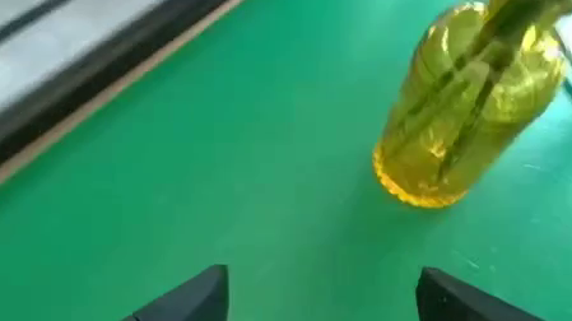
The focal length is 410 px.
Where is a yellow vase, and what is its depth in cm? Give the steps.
Position in the image: (466, 101)
Edges: (417, 49), (539, 114)
Size in the image = √((539 − 417)² + (114 − 49)²) = 138 px
Physical size ≈ 6.0 cm
Depth = focal length × physical size / size in the image = 410 × 6.0 / 138 = 17.8 cm
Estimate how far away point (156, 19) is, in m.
0.301
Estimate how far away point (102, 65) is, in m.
0.280
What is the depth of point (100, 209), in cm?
24.4
